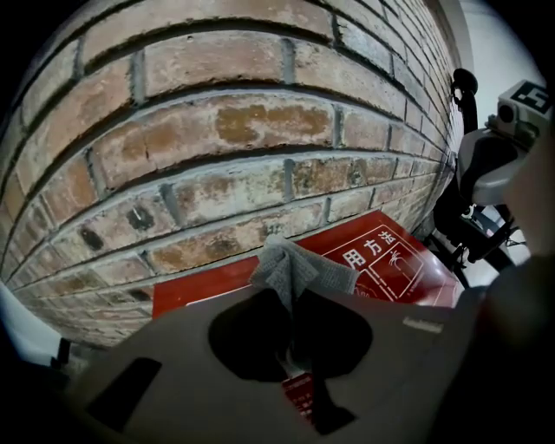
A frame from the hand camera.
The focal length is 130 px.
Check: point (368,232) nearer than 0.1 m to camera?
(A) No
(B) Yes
(A) No
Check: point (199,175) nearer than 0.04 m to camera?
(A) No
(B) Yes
(A) No
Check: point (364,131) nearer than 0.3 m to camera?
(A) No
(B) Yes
(B) Yes
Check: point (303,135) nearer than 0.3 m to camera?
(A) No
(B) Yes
(B) Yes
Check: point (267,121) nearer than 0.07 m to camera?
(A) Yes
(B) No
(B) No
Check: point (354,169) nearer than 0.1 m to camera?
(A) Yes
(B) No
(B) No
